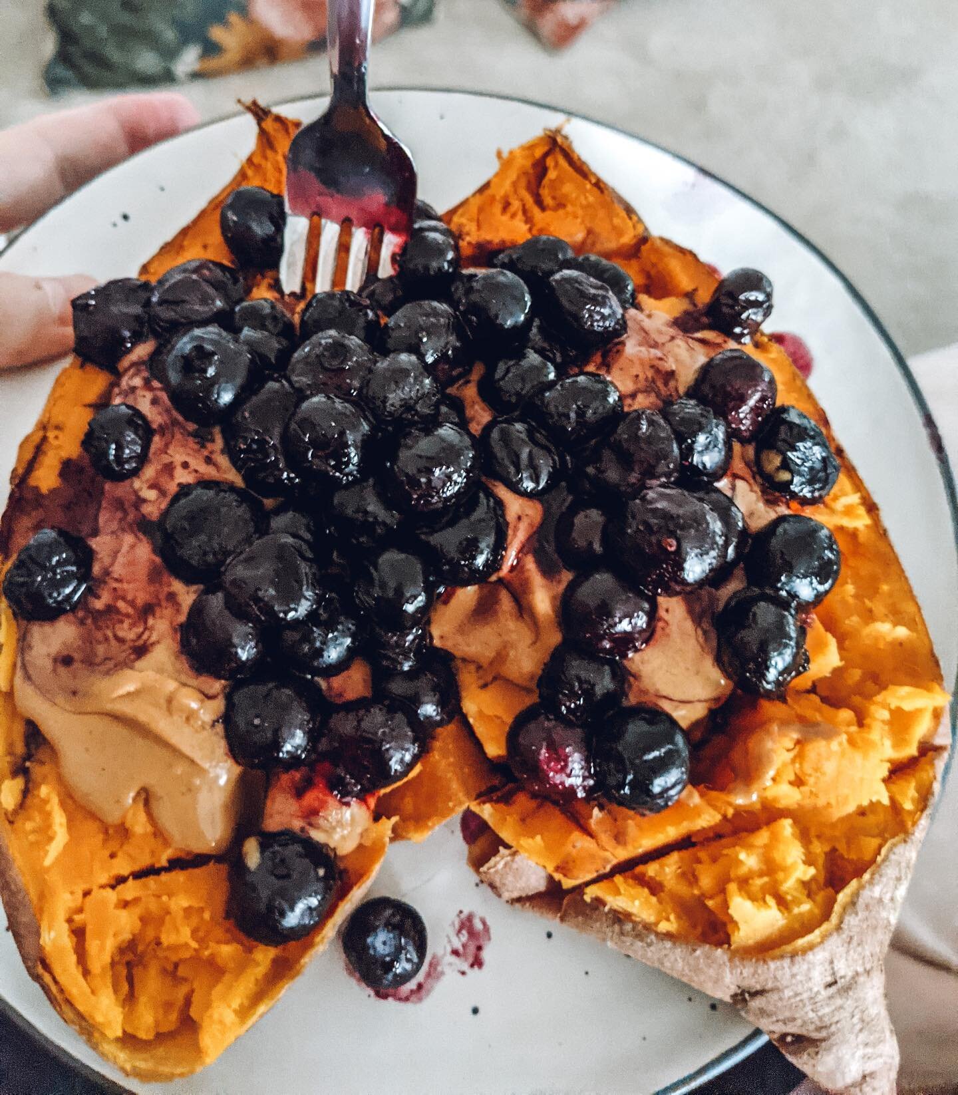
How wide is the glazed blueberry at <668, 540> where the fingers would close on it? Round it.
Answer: 2 centimetres
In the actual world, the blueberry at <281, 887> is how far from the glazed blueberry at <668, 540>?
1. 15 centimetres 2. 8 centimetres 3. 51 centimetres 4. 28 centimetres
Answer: 2.
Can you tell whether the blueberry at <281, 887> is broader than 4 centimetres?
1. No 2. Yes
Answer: 1.
